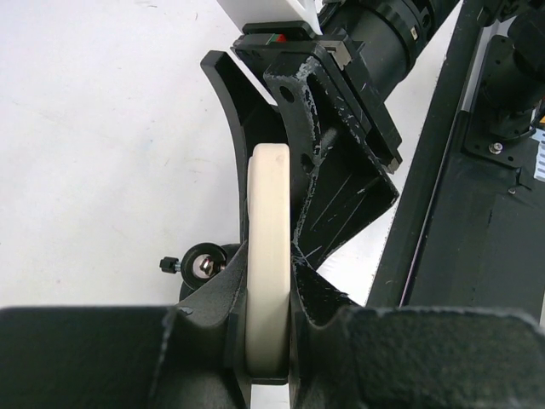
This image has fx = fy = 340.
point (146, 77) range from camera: 44 centimeters
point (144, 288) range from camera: 34 centimeters
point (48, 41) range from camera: 45 centimeters
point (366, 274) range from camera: 35 centimeters
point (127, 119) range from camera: 41 centimeters
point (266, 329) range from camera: 9 centimeters
